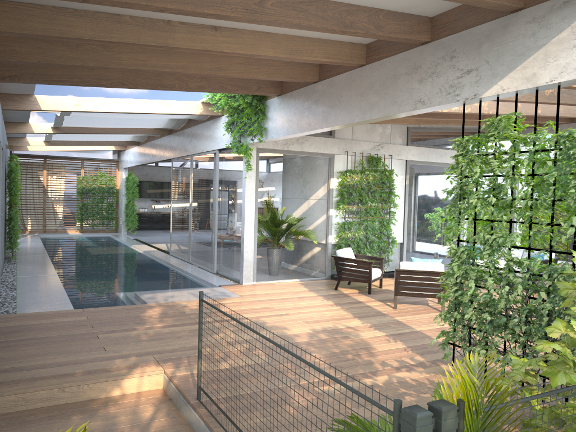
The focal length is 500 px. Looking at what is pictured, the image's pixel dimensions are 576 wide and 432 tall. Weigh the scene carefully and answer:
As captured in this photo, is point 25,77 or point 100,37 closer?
point 100,37

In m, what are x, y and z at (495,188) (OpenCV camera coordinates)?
(1.96, -0.26, 4.72)

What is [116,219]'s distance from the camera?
21309 mm

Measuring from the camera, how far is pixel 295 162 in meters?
10.1

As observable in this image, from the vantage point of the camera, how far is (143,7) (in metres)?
3.95

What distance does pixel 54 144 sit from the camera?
658 inches

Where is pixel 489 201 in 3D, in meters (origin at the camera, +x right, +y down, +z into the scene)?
(1.90, -0.14, 4.71)

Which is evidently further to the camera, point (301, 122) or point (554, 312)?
point (301, 122)

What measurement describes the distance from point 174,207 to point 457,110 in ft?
26.5

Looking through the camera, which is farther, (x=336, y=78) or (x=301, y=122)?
(x=301, y=122)

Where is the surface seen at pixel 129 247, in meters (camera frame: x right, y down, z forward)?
(-5.18, 1.04, 16.27)

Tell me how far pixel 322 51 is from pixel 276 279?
5.23 m

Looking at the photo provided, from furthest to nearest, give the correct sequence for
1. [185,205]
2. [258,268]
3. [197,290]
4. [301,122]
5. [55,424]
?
[185,205]
[258,268]
[197,290]
[301,122]
[55,424]

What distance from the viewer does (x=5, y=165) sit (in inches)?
480

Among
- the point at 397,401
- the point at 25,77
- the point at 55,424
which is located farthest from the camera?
the point at 25,77

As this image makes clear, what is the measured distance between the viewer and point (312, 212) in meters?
10.4

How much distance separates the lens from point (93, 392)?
14.9ft

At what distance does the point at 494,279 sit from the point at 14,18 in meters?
4.95

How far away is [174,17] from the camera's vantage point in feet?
16.5

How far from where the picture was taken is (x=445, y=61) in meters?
5.11

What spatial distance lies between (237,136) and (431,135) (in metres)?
5.03

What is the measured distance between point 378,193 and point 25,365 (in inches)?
309

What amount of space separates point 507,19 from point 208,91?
4.63m
